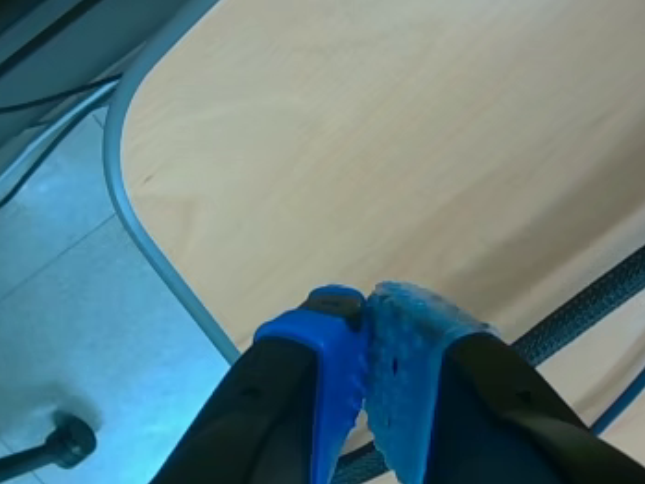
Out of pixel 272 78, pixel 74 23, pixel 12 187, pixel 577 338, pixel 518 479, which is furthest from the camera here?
pixel 12 187

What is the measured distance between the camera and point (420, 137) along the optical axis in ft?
0.91

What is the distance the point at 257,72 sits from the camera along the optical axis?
269 millimetres

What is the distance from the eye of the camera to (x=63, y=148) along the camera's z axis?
98.7 centimetres

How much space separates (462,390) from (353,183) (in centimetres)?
18.8

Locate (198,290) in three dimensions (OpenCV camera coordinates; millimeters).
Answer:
(-50, 20, 291)

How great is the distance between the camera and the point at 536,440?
0.264 ft

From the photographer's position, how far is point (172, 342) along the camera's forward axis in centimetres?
107.4

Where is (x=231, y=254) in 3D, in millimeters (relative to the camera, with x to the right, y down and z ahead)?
(-36, 5, 287)

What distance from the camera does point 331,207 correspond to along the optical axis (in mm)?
283

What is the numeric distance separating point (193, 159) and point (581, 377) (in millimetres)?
182

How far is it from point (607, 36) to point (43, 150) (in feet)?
2.82

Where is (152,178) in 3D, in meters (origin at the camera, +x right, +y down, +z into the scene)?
(-0.065, -0.024, 0.278)

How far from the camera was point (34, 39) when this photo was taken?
47.7 cm

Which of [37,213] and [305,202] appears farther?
[37,213]

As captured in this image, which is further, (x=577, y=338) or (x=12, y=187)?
(x=12, y=187)

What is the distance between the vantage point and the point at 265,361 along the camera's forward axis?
100 millimetres

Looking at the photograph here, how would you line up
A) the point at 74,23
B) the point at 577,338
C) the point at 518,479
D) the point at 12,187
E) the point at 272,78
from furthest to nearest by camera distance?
the point at 12,187
the point at 74,23
the point at 577,338
the point at 272,78
the point at 518,479

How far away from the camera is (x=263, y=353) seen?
0.335 ft

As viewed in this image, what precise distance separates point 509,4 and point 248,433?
0.739ft

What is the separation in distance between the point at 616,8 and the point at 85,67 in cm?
50.6

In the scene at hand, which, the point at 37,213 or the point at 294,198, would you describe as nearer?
the point at 294,198

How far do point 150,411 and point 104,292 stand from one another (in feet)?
0.67
